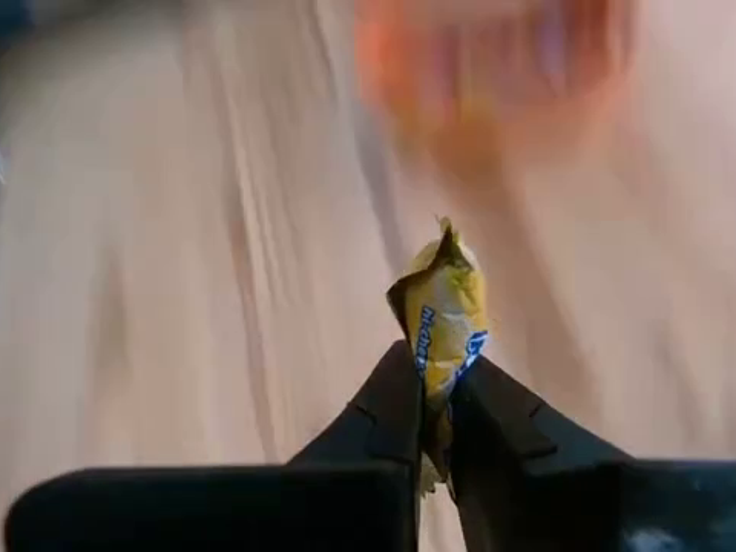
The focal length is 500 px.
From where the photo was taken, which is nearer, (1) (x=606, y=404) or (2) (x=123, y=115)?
(1) (x=606, y=404)

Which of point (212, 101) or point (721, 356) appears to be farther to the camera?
point (212, 101)

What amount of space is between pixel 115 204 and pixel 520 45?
295 millimetres

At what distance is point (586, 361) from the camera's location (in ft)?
0.79

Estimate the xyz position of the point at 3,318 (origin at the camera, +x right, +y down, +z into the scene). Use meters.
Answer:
(-0.248, 0.029, 0.349)

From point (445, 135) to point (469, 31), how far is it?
0.268 feet

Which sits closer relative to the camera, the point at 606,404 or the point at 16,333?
the point at 606,404

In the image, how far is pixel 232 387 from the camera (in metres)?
0.29

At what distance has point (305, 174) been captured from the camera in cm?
32.5

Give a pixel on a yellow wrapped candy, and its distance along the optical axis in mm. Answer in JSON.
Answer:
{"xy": [443, 325], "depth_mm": 82}

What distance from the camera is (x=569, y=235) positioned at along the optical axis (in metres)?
0.27

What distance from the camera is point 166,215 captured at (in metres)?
0.34

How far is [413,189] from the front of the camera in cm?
30.0

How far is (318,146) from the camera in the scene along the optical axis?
12.98 inches

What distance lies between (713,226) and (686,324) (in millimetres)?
55

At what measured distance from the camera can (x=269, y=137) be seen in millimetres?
343

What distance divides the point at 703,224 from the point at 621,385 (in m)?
0.10

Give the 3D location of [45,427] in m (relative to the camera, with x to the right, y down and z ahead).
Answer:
(-0.196, 0.092, 0.310)
